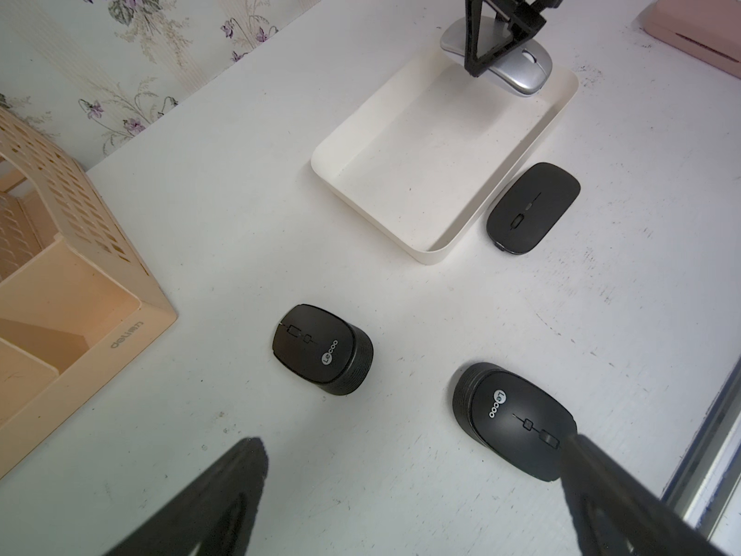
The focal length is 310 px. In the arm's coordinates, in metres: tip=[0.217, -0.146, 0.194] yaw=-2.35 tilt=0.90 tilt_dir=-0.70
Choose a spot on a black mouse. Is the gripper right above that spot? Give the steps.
Black mouse: at (507, 413)
Spot straight below the gripper: (437, 434)
Gap right in the picture: about 0.055 m
Gap up in the picture: about 0.014 m
Picture right, in the arm's axes = (cos(yaw), sin(yaw)) = (cos(-2.35), sin(-2.35)) = (-0.703, -0.711)
Picture up, in the arm's axes = (-sin(yaw), cos(yaw)) = (0.711, -0.703)
Move = gap right * picture right + gap up * picture up = 0.055 * (-0.703, -0.711) + 0.014 * (0.711, -0.703) = (-0.029, -0.049) m
Target = tip + move = (0.217, -0.146) + (-0.029, -0.049) = (0.188, -0.195) m
Distance to move = sqrt((-0.029)^2 + (-0.049)^2) = 0.057 m
Lined up (within 0.02 m)? 0.057 >= 0.02, so no
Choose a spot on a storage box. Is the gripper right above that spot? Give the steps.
Storage box: at (72, 306)
Spot straight below the gripper: (437, 434)
Gap right in the picture: about -0.342 m
Gap up in the picture: about 0.105 m
Picture right, in the arm's axes = (cos(yaw), sin(yaw)) = (cos(-2.35), sin(-2.35)) = (-0.703, -0.711)
Picture up, in the arm's axes = (-sin(yaw), cos(yaw)) = (0.711, -0.703)
Move = gap right * picture right + gap up * picture up = -0.342 * (-0.703, -0.711) + 0.105 * (0.711, -0.703) = (0.315, 0.169) m
Target = tip + move = (0.217, -0.146) + (0.315, 0.169) = (0.532, 0.023) m
Distance to move = sqrt(0.315^2 + 0.169^2) = 0.357 m
Lined up (within 0.02 m)? 0.357 >= 0.02, so no
